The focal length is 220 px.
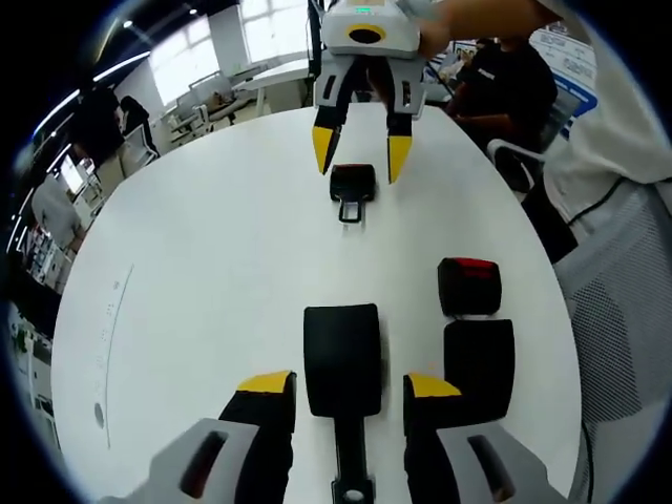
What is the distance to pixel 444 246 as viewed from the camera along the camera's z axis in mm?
200

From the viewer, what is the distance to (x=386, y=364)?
150 millimetres

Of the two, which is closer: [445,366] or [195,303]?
[445,366]

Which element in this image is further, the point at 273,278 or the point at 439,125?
the point at 439,125

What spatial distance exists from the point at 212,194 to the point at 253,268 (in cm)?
17.6

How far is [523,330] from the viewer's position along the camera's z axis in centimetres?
14.8

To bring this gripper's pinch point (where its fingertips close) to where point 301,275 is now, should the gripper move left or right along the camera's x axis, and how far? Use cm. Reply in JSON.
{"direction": "left", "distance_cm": 4.2}

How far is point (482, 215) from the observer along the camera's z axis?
21.9 cm

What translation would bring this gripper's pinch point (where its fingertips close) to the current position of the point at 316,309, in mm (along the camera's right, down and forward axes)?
(-22, -32, 28)

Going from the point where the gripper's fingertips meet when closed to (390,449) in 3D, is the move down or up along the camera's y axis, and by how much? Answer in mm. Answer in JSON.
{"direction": "down", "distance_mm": 68}

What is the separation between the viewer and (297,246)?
0.213 meters

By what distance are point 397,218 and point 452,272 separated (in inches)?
3.64

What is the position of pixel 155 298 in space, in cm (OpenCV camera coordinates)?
(-22.6, 3.6, 19.3)

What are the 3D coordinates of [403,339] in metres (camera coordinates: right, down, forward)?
(0.044, 0.054, 0.159)

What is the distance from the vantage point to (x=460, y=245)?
0.655 feet

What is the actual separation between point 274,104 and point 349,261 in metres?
3.023

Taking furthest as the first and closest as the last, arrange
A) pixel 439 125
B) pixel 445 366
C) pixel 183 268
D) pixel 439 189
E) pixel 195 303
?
pixel 439 125, pixel 439 189, pixel 183 268, pixel 195 303, pixel 445 366

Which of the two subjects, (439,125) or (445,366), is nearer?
(445,366)

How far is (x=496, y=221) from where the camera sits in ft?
0.703

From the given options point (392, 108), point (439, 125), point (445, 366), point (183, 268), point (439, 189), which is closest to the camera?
point (445, 366)

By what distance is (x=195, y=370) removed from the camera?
151 millimetres

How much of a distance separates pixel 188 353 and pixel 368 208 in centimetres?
23.6

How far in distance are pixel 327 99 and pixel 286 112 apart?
0.403 m

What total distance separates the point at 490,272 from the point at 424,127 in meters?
0.350

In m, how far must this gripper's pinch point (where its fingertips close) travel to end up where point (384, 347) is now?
0.049

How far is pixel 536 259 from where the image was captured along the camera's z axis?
0.183 m

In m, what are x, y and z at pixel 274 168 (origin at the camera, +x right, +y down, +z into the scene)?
(-0.105, -0.149, 0.295)
